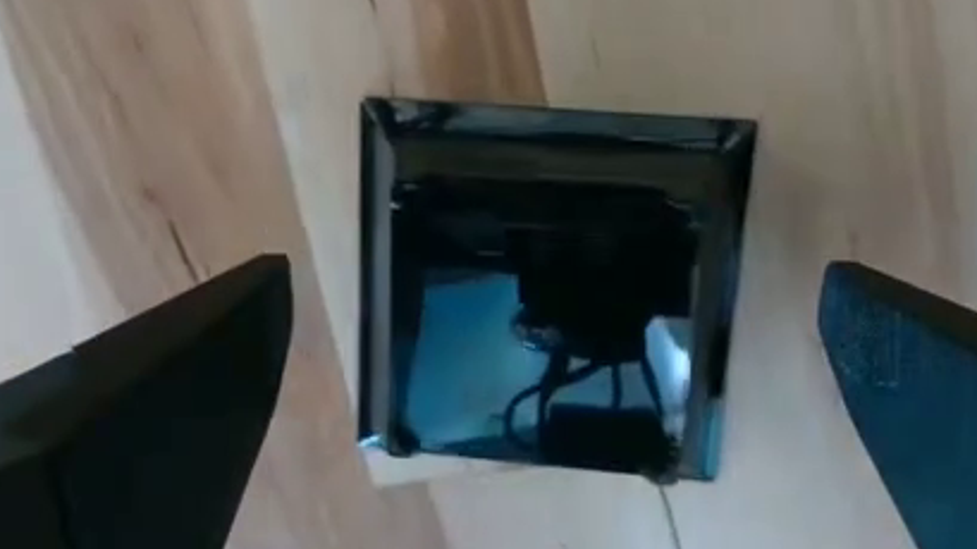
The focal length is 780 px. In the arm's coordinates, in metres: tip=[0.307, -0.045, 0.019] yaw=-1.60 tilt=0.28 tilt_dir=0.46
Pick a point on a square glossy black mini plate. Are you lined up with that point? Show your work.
Square glossy black mini plate: pixel (545, 292)
Where the gripper would land: (573, 300)
Gap right in the image ≈ -0.004 m
Gap up in the image ≈ 0.001 m
Image right, in the arm's axes = (cos(yaw), sin(yaw)) = (cos(-1.60), sin(-1.60)) = (-0.029, -1.000)
Image up, in the arm's axes = (-sin(yaw), cos(yaw)) = (1.000, -0.029)
Move = gap right · image right + gap up · image up = -0.004 · (-0.029, -1.000) + 0.001 · (1.000, -0.029) = (0.001, 0.004) m
Goal = tip + move = (0.307, -0.045) + (0.001, 0.004) = (0.308, -0.041) m
Length of the move = √(0.001² + 0.004²) = 0.004 m
Lined up (within 0.02 m)? 0.004 < 0.02, so yes
